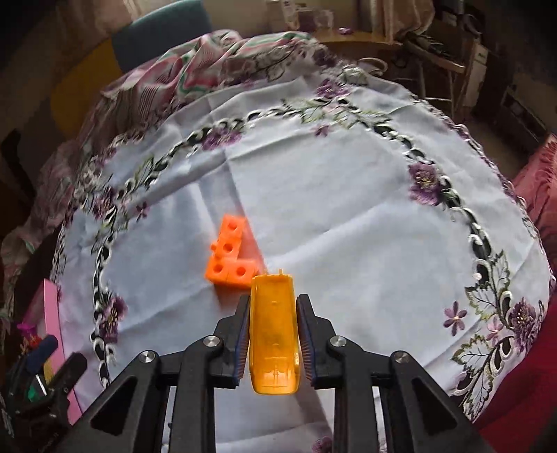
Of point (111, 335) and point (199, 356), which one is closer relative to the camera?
point (199, 356)

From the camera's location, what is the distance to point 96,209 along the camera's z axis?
0.28 metres

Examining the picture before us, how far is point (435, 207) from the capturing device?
174 millimetres

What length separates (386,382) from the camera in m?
0.06

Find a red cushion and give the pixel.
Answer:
(536, 194)

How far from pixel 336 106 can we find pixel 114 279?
1.291 ft

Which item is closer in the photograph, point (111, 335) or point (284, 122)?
point (111, 335)

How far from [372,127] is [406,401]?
0.30 metres

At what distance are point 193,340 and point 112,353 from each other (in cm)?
11.7

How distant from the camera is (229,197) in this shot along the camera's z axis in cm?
22.5

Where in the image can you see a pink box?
[48, 303]

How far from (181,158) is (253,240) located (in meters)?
0.19

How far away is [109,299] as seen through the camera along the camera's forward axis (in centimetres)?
19.7

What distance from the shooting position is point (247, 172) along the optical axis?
23.5 cm

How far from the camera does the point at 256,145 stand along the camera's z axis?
253 millimetres

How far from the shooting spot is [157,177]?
0.27 meters

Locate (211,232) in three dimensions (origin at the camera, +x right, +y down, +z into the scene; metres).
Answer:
(-0.063, -0.011, 0.210)

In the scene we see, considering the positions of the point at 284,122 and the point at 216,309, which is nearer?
the point at 216,309

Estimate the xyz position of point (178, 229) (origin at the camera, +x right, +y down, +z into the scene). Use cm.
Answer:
(-10.6, -1.6, 22.0)
